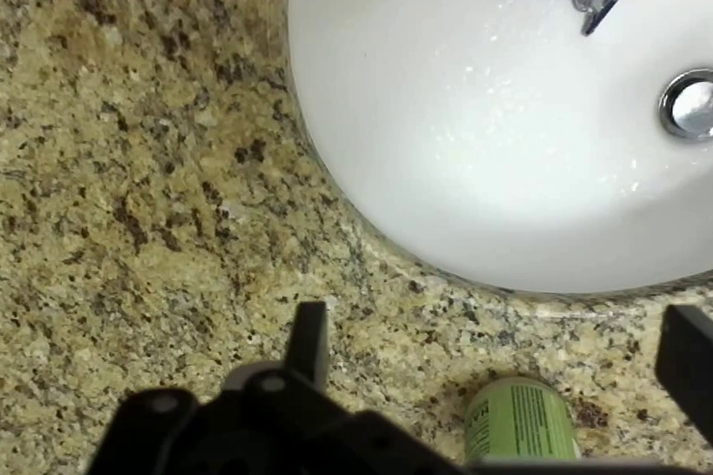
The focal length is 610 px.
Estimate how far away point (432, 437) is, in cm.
42.2
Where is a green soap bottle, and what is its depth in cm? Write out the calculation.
Position in the image: (521, 421)
Edge pixels: (465, 419), (571, 418)
Size in the image = sqrt((571 - 465)^2 + (419 - 418)^2) = 106 px
Physical size: about 6.2 cm
Depth = focal length * physical size / size in the image = 610 * 6.2 / 106 = 35.7 cm
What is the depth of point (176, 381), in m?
0.44
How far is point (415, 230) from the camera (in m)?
0.39
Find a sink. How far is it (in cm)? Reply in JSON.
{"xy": [474, 176], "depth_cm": 46.9}
